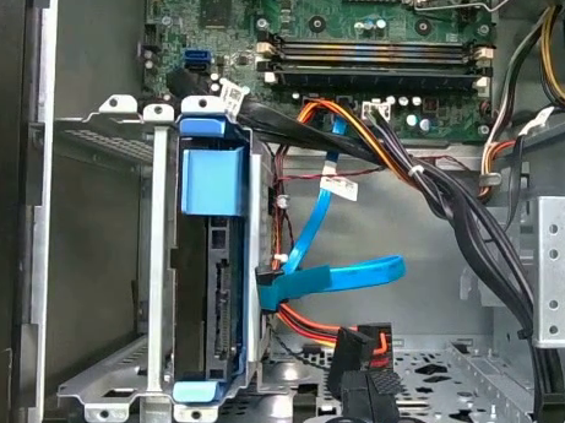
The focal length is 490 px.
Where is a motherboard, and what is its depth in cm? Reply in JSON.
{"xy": [283, 1], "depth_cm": 34.0}
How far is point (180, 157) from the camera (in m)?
0.20
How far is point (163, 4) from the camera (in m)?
0.34
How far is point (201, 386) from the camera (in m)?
0.19
